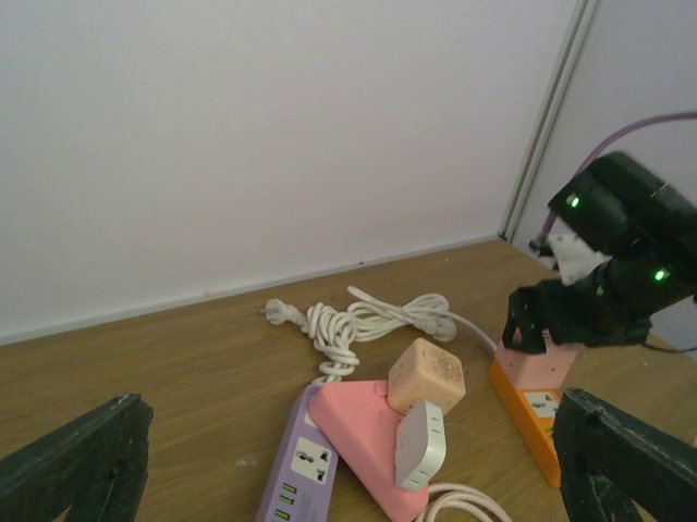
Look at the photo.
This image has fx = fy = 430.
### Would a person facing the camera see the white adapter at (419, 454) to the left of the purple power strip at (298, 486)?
yes

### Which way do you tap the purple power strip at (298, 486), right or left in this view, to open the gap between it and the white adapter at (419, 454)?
left

